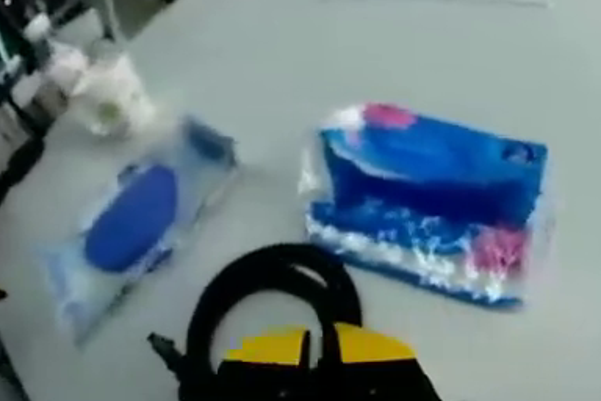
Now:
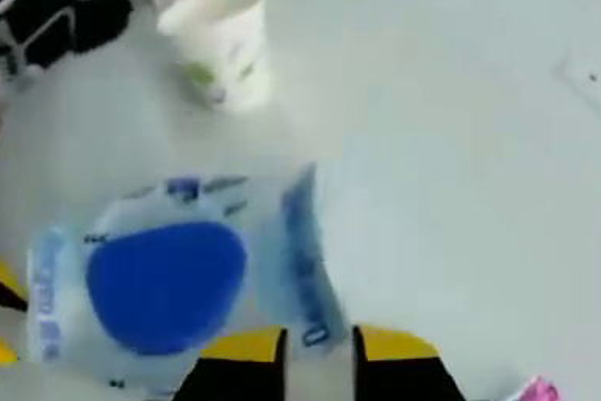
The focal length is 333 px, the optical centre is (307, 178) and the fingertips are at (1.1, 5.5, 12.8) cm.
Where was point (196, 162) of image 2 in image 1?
[129, 158]
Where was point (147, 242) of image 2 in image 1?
[118, 207]
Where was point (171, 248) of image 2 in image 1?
[133, 198]
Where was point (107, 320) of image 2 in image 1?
[106, 263]
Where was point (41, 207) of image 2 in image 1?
[36, 250]
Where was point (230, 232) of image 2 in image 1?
[162, 163]
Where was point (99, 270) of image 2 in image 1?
[93, 244]
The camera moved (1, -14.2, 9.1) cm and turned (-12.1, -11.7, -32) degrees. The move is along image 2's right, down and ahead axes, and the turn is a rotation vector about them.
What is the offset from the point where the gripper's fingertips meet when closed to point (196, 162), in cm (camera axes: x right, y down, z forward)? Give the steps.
Match in image 1: (129, 158)
Lens distortion: too large to triangulate
Estimated depth ≈ 21.9 cm
Right of the camera ≈ -7.6 cm
Down from the camera ≈ -1.1 cm
Offset = (right, down, depth) − fingertips = (-7.6, -1.1, 21.9) − (1.1, 5.5, 12.8) = (-8.7, -6.6, 9.1) cm
Between the fingers? no
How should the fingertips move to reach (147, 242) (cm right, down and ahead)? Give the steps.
Match in image 1: (118, 207)
Lens distortion: too large to triangulate
Estimated depth ≈ 17.8 cm
Right of the camera ≈ -9.4 cm
Down from the camera ≈ 3.8 cm
Offset = (right, down, depth) − fingertips = (-9.4, 3.8, 17.8) − (1.1, 5.5, 12.8) = (-10.5, -1.7, 5.0) cm
Between the fingers? no
